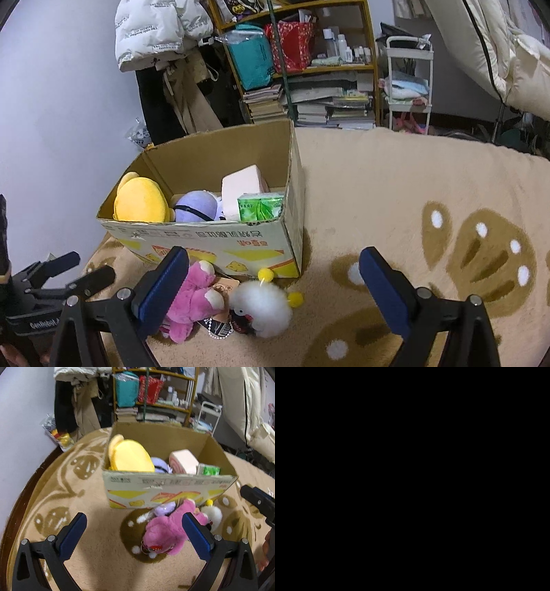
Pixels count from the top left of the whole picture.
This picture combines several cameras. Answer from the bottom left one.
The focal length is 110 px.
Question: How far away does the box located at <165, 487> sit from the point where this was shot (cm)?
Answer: about 16.2 centimeters

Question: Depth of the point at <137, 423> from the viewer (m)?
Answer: about 0.224 meters

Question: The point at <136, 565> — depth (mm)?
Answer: about 157 millimeters

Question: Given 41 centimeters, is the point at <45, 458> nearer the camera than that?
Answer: no

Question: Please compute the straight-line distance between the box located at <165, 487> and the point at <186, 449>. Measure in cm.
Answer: about 17.4 centimeters

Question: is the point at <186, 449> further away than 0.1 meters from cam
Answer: yes

